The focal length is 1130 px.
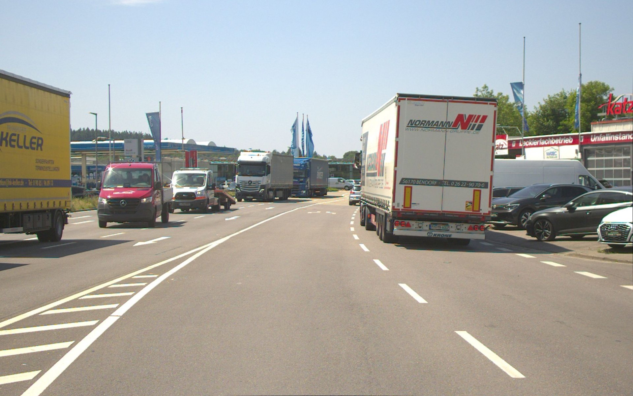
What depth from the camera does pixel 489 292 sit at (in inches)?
679

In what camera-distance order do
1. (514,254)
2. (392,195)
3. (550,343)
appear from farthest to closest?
(392,195), (514,254), (550,343)

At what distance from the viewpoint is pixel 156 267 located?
814 inches

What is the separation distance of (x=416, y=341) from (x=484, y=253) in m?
16.1

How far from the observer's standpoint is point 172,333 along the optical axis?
1184 centimetres

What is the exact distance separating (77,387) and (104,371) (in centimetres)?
67

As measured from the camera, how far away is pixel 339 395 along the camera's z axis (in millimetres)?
8582

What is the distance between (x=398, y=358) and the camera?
10454mm

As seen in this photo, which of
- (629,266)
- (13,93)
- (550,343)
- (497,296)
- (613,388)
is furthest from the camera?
(13,93)

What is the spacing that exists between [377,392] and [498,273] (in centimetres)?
1290

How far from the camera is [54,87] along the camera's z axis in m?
28.4

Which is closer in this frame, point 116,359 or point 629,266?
point 116,359

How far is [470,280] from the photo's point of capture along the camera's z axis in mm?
19454

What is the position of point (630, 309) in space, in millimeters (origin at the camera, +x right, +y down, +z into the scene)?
(4210, 1529, 15026)

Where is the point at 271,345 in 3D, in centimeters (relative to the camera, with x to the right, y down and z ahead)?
(-42, 148, 1110)

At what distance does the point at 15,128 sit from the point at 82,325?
13937mm

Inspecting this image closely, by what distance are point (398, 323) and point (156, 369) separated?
4104 millimetres

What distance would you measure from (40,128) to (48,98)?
3.90 ft

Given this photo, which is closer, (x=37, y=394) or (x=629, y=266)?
(x=37, y=394)

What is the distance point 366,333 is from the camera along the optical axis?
1221 cm

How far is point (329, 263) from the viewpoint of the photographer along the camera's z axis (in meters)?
23.0

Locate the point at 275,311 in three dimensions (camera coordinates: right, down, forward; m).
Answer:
(-0.49, 1.45, 14.13)

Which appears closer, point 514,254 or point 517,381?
point 517,381
